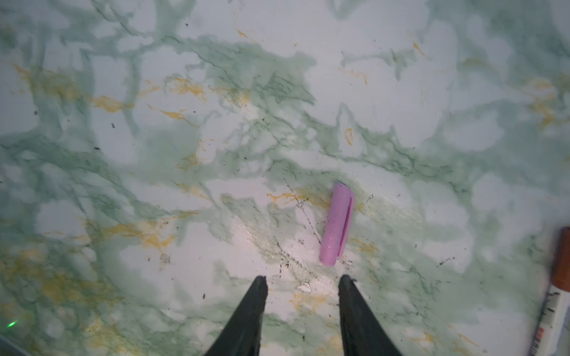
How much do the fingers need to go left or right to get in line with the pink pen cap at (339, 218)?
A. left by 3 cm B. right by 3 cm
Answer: B. right by 3 cm
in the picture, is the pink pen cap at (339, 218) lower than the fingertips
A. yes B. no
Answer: B. no
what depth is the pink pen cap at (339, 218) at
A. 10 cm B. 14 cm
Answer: B. 14 cm
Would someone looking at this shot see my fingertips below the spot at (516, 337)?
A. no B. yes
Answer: A. no
